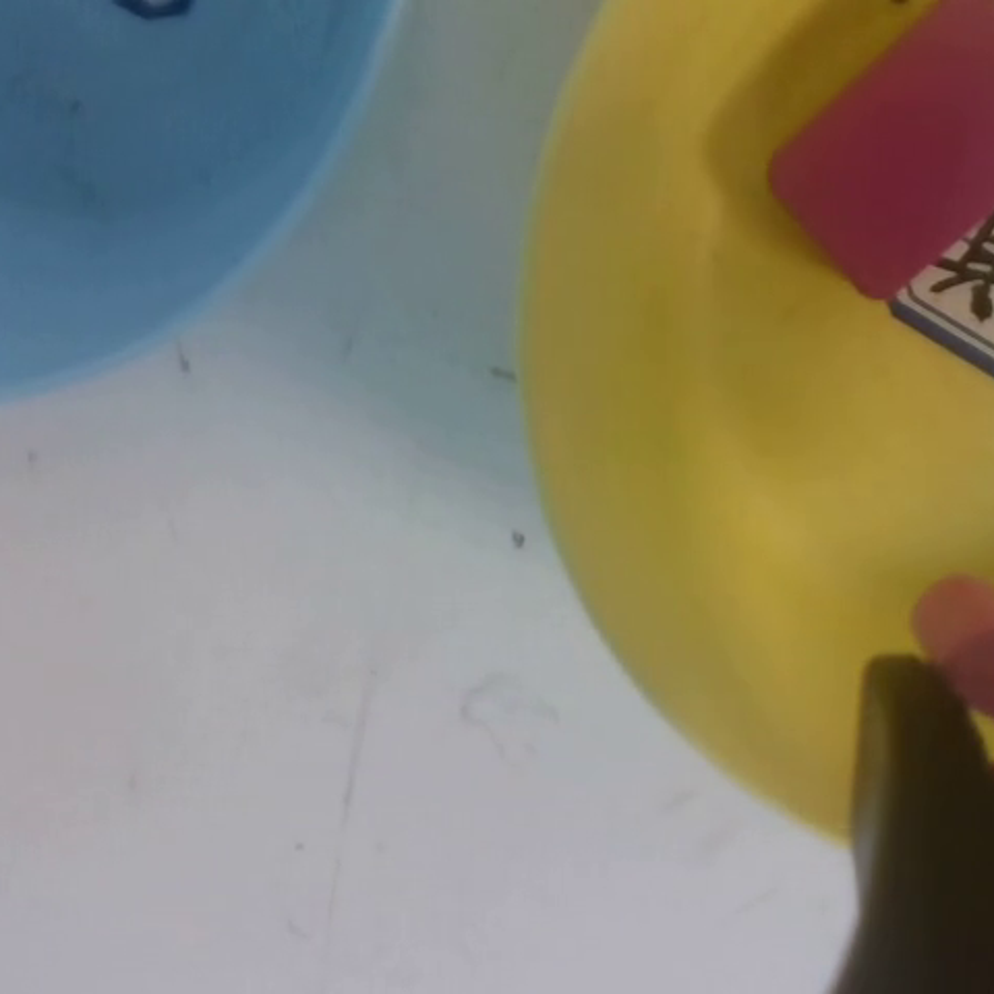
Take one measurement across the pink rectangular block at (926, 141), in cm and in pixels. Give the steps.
True span ≈ 2.2 cm
Edges: (866, 71), (988, 214)
Apparent span = sqrt((988 - 866)^2 + (214 - 71)^2) = 188 px
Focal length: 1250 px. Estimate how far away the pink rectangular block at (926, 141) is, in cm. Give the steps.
Depth = focal length * true span / apparent span = 1250 * 2.2 / 188 = 14.6 cm
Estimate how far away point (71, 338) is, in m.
0.139
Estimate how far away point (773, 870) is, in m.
0.194
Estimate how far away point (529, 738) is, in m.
0.193
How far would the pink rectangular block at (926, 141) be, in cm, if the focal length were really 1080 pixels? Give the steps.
Depth = focal length * true span / apparent span = 1080 * 2.2 / 188 = 12.6 cm
